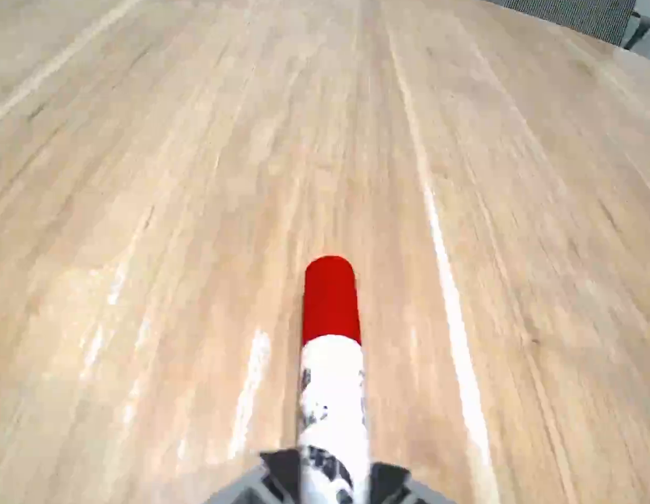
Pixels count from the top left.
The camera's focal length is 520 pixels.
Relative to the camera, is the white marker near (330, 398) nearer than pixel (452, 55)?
Yes.
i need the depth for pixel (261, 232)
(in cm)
About 19.3 centimeters.
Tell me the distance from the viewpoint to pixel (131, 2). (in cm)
About 38.3 centimeters.
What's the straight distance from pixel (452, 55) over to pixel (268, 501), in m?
About 0.429 meters.
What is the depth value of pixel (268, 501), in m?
About 0.091 meters.
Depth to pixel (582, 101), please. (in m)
About 0.443 meters.
